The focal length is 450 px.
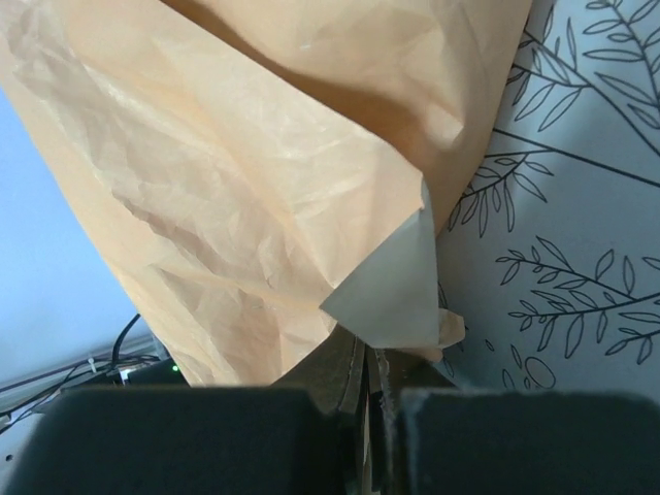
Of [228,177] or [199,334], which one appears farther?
[199,334]

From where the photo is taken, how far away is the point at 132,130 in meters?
0.136

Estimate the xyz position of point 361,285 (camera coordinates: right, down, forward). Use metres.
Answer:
(0.007, 0.008, 0.095)

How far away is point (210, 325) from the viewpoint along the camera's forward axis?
158 mm

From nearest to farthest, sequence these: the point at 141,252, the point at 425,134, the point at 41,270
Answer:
1. the point at 425,134
2. the point at 141,252
3. the point at 41,270

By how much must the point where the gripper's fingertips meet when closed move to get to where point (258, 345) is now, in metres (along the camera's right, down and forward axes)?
(-0.039, 0.015, 0.014)

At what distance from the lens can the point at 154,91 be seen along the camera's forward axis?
12.8cm

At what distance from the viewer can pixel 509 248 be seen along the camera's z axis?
0.317 feet

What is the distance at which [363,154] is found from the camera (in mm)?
98

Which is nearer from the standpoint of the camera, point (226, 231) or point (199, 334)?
point (226, 231)

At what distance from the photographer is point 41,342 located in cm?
79.4

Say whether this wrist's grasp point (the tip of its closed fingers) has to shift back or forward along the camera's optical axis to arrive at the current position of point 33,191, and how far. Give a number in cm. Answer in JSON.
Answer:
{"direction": "forward", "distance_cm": 49.8}

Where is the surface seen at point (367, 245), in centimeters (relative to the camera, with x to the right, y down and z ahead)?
(0.9, 0.0, 10.4)

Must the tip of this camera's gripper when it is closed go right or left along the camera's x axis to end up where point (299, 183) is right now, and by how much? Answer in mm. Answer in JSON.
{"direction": "left", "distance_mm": 20}

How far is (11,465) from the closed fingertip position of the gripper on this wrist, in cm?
45.8

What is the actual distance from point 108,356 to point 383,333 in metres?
0.885

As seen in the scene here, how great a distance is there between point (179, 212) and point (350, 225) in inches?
2.40

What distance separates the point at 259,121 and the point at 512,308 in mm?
75

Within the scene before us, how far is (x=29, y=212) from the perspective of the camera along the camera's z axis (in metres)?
0.660

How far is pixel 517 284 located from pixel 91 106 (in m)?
0.128

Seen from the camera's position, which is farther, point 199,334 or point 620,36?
point 199,334

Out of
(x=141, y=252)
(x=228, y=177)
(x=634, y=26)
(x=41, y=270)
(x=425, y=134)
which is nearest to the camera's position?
(x=634, y=26)

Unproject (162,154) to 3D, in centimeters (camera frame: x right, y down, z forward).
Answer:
(-4.9, -2.7, 13.5)

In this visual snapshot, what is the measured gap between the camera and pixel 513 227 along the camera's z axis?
0.310ft

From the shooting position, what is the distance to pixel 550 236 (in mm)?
87

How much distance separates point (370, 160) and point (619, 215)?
0.050 metres
